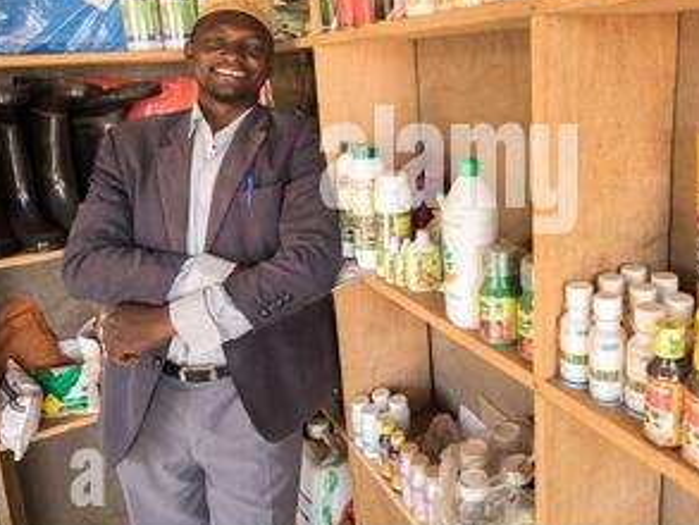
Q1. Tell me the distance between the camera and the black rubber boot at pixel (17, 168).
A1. 5.8 feet

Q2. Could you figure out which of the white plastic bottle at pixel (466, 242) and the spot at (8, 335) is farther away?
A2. The spot at (8, 335)

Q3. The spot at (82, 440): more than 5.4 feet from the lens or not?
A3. Yes

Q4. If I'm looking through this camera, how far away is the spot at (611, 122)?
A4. 3.1 feet

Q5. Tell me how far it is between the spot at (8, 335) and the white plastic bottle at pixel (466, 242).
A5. 5.0 feet

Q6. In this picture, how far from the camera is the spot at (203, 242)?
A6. 4.9 feet

